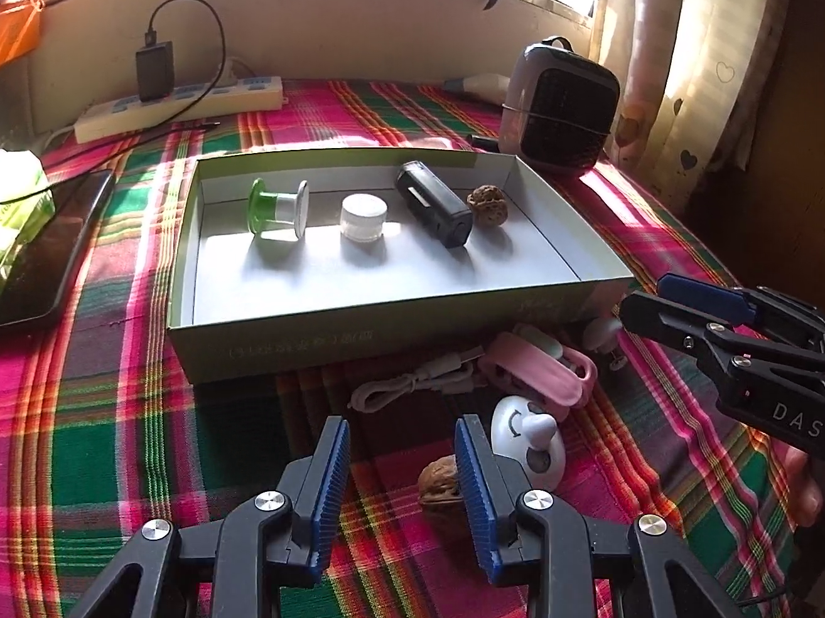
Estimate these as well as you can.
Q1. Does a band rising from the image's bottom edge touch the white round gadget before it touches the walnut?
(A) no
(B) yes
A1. (B)

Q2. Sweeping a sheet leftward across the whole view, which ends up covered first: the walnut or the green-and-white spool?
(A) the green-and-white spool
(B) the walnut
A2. (B)

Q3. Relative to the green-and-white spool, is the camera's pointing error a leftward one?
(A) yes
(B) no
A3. (B)

